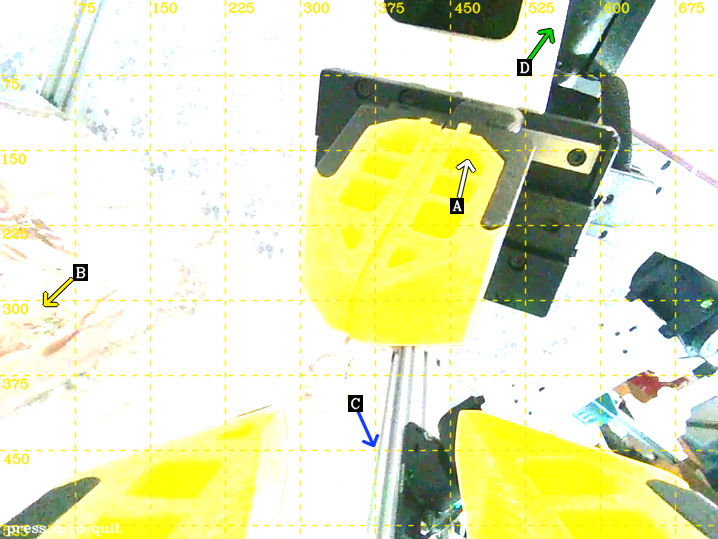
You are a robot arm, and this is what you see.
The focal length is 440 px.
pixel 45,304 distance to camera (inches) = 12.9
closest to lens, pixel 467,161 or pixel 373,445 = pixel 467,161
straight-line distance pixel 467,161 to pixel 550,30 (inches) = 1.8
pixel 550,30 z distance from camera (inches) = 4.9
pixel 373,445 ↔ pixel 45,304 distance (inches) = 15.5
